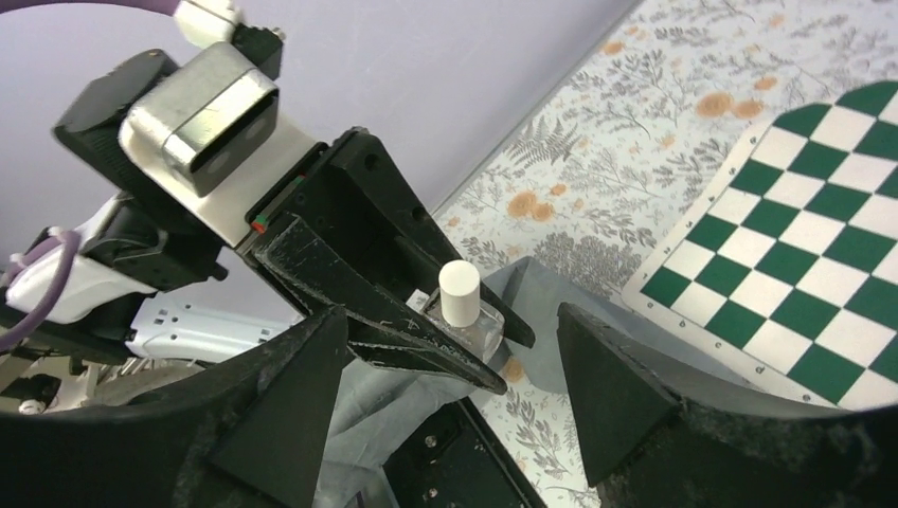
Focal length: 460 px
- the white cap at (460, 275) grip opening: 15 mm
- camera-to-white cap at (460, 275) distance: 175 mm
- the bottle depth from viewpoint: 188 mm
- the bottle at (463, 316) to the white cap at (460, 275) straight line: 22 mm
